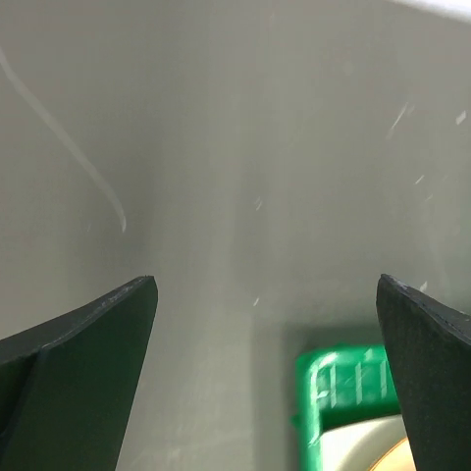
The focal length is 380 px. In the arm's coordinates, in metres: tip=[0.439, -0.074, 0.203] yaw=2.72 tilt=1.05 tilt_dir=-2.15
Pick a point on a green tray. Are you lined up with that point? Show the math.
Green tray: at (344, 383)
Spot straight below the gripper: (208, 292)
Error right in the image ≈ 0.120 m
Error up in the image ≈ -0.079 m
Image right, in the arm's axes = (cos(yaw), sin(yaw)) = (cos(2.72), sin(2.72)) = (-0.912, 0.409)
Image up, in the arm's axes = (-sin(yaw), cos(yaw)) = (-0.409, -0.912)
Move = error right × image right + error up × image up = 0.120 × (-0.912, 0.409) + (-0.079) × (-0.409, -0.912) = (-0.077, 0.121) m
New position = tip + move = (0.439, -0.074) + (-0.077, 0.121) = (0.362, 0.047) m
Length of the move = √((-0.077)² + 0.121²) = 0.143 m
Lined up (within 0.02 m)? 0.143 ≥ 0.02, so no
